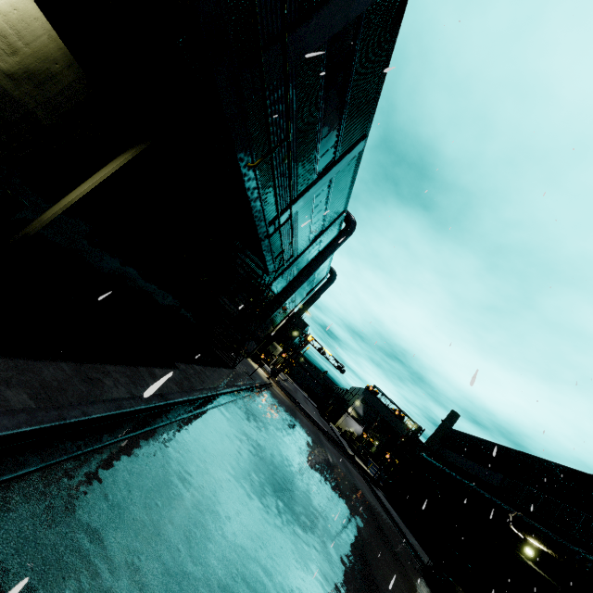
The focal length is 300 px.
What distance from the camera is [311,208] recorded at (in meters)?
18.6

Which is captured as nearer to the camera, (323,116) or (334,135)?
(323,116)

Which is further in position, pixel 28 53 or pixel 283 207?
pixel 283 207

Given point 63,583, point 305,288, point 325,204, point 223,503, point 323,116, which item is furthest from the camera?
point 305,288

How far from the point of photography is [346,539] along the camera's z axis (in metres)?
10.9

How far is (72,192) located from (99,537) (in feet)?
21.6

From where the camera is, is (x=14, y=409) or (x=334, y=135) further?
(x=334, y=135)

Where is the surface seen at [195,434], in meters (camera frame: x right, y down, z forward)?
(-2.70, 3.70, 7.96)

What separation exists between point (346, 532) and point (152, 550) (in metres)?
10.5

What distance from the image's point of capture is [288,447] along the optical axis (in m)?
15.7

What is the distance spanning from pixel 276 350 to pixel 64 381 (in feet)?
223

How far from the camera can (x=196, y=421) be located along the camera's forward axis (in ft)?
28.7

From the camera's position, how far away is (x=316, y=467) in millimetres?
17406

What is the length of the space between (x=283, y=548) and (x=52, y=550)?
17.4 feet

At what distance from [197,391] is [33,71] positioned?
341 inches

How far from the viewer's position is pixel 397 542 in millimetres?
18438

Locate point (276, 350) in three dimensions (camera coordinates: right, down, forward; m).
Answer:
(-4.82, 13.11, 71.69)

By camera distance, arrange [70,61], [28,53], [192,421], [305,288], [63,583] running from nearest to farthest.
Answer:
[63,583]
[28,53]
[70,61]
[192,421]
[305,288]

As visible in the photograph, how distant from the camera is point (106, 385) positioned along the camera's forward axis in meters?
5.77

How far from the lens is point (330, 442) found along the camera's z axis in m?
36.6

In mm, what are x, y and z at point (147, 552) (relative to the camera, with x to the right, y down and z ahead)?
(-1938, 3338, 3863)

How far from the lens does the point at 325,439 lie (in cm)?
3597

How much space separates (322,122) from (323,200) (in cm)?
695
